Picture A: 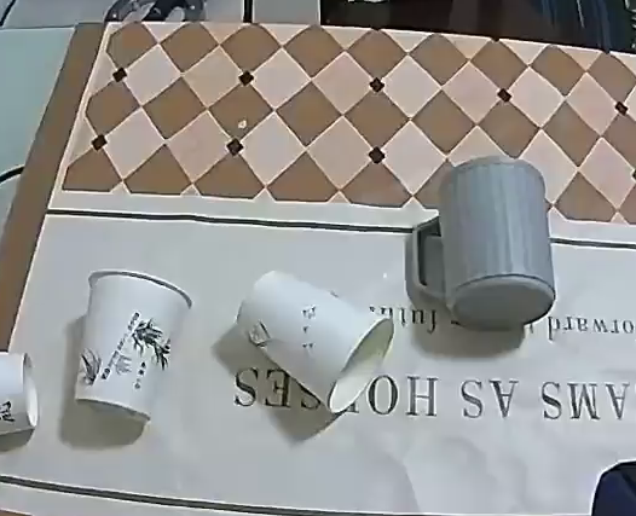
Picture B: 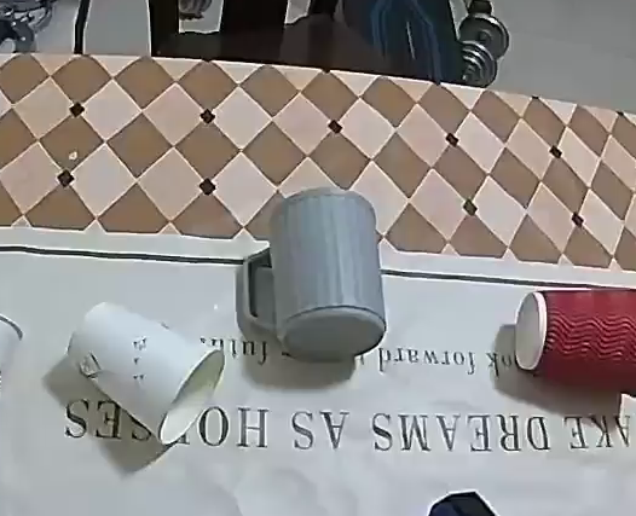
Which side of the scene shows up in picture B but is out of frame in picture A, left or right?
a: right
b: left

a: right

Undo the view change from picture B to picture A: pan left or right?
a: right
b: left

a: right

